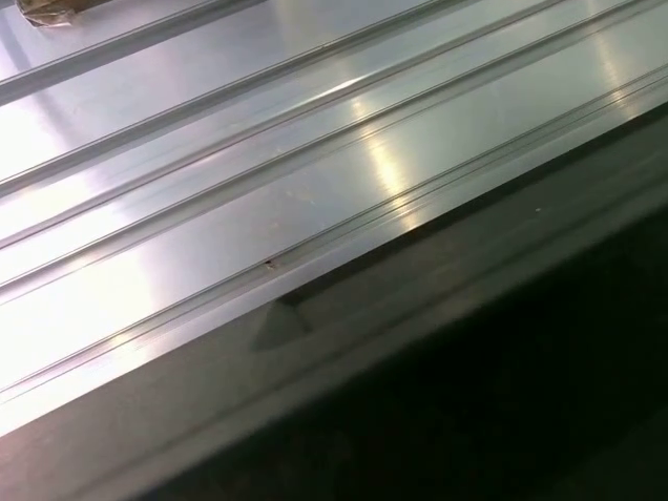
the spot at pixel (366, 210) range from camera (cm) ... 20.1
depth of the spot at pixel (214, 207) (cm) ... 19.0
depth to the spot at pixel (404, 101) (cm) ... 20.6
